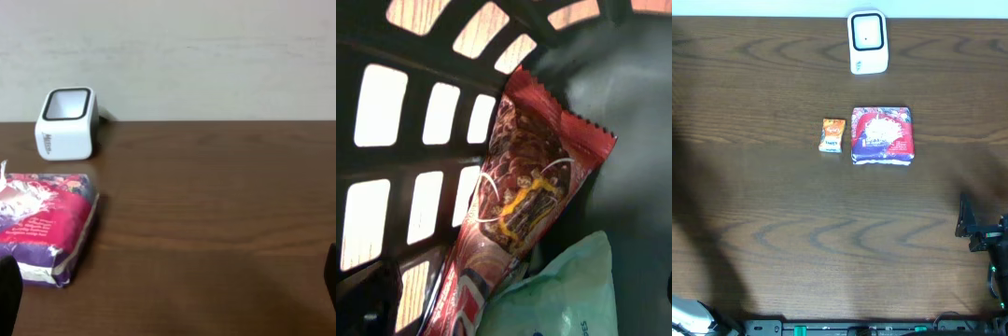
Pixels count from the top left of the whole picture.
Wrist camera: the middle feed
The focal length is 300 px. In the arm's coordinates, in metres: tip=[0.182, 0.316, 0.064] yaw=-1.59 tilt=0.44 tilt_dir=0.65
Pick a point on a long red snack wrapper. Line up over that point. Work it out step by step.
Long red snack wrapper: pixel (523, 202)
Where the gripper would land: (561, 227)
Gap right in the image ~ -0.012 m
Gap up in the image ~ 0.017 m
Image right, in the arm's axes = (cos(yaw), sin(yaw)) = (cos(-1.59), sin(-1.59)) = (-0.019, -1.000)
Image up, in the arm's axes = (-sin(yaw), cos(yaw)) = (1.000, -0.019)
Move = gap right * image right + gap up * image up = -0.012 * (-0.019, -1.000) + 0.017 * (1.000, -0.019) = (0.017, 0.012) m
New position = tip + move = (0.182, 0.316) + (0.017, 0.012) = (0.199, 0.328) m
Distance to move = sqrt(0.017**2 + 0.012**2) = 0.021 m
Lined up to begin with (within 0.02 m)? 0.021 >= 0.02, so no
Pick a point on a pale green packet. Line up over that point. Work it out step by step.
Pale green packet: pixel (565, 294)
Where the gripper would land: (561, 227)
Gap right in the image ~ 0.006 m
Gap up in the image ~ -0.019 m
Image right, in the arm's axes = (cos(yaw), sin(yaw)) = (cos(-1.59), sin(-1.59)) = (-0.019, -1.000)
Image up, in the arm's axes = (-sin(yaw), cos(yaw)) = (1.000, -0.019)
Move = gap right * image right + gap up * image up = 0.006 * (-0.019, -1.000) + (-0.019) * (1.000, -0.019) = (-0.019, -0.006) m
New position = tip + move = (0.182, 0.316) + (-0.019, -0.006) = (0.163, 0.310) m
Distance to move = sqrt((-0.019)**2 + (-0.006)**2) = 0.01992 m
Lined up to begin with (within 0.02 m)? 0.01992 < 0.02, so yes
